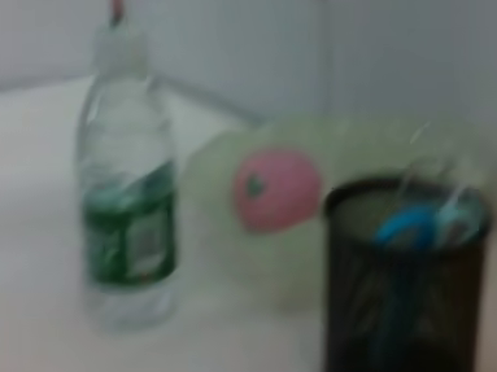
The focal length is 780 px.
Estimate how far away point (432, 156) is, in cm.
60.6
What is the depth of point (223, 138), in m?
0.627
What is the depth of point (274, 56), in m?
0.777
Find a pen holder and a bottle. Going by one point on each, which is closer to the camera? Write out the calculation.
Pen holder: pixel (404, 306), depth ≈ 36.9 cm
Bottle: pixel (123, 132), depth ≈ 44.9 cm
Comparison: 36.9 < 44.9
Closer: pen holder
